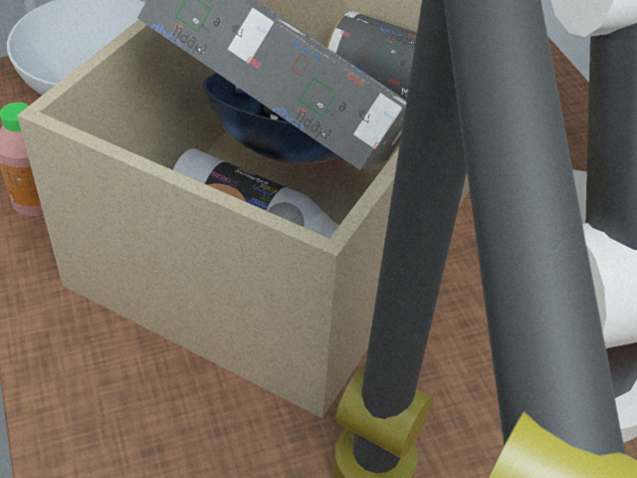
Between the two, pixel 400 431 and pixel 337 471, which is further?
pixel 337 471

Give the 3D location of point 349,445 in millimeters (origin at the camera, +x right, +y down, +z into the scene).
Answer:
(26, 173, 744)

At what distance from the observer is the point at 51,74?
1.107 m

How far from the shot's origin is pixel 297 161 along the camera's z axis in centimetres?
87.3

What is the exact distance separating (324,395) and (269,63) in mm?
291

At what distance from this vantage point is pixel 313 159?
0.867m

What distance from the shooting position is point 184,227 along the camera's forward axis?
0.714 m

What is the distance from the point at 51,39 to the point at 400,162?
759 millimetres

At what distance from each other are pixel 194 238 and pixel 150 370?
17.5 cm

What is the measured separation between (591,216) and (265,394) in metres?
0.328

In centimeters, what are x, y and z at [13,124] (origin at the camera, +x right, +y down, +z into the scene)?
(-30.4, -11.3, 87.9)

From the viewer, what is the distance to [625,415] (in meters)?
0.776

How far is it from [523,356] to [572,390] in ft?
0.067

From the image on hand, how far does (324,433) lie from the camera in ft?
2.594

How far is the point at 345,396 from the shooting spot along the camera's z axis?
0.679m

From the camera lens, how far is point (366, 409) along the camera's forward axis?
0.673m

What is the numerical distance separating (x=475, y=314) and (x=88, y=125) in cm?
41.5

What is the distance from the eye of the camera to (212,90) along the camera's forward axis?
3.001 ft

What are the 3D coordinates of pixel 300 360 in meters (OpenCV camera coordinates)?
(-0.016, 0.104, 0.757)
